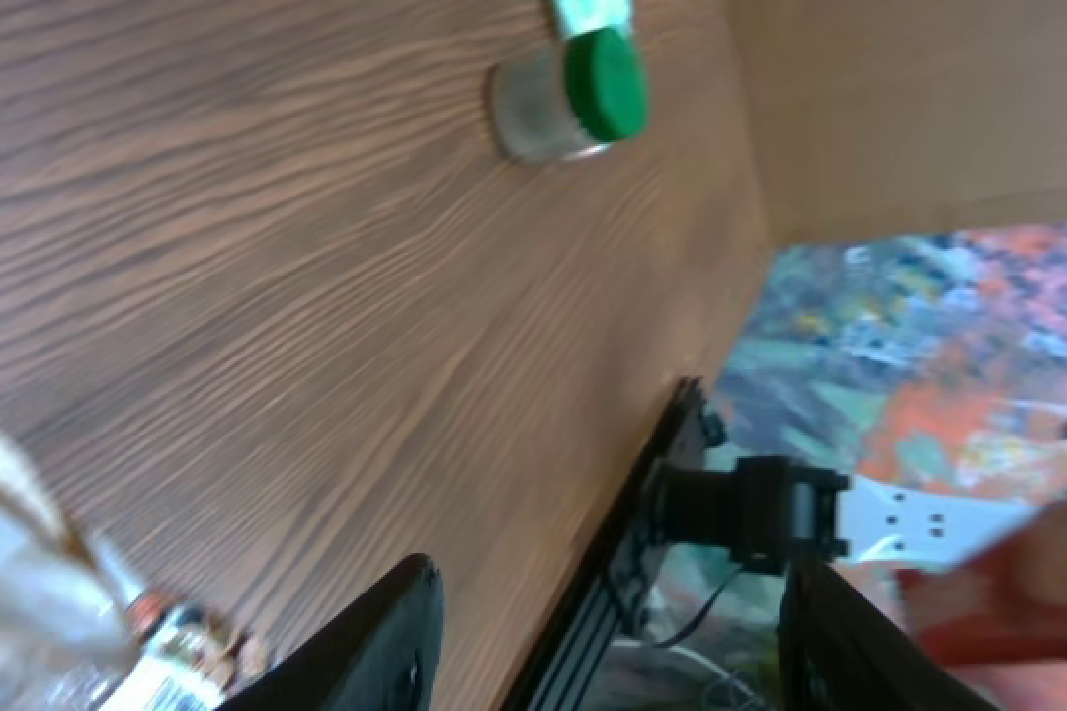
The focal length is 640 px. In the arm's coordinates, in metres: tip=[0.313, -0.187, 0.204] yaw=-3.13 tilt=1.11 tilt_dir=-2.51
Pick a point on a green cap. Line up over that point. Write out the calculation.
Green cap: at (605, 79)
Spot straight below the gripper: (40, 486)
Error right in the picture ≈ 0.223 m
Error up in the picture ≈ 0.219 m
Picture right, in the arm's axes = (cos(yaw), sin(yaw)) = (cos(-3.13), sin(-3.13)) = (-1.000, -0.012)
Picture up, in the arm's axes = (-sin(yaw), cos(yaw)) = (0.012, -1.000)
Move = error right × picture right + error up × picture up = 0.223 × (-1.000, -0.012) + 0.219 × (0.012, -1.000) = (-0.220, -0.222) m
New position = tip + move = (0.313, -0.187) + (-0.220, -0.222) = (0.093, -0.409) m
Distance to move = √((-0.220)² + (-0.222)²) = 0.313 m
Lined up to begin with (within 0.02 m)? 0.313 ≥ 0.02, so no
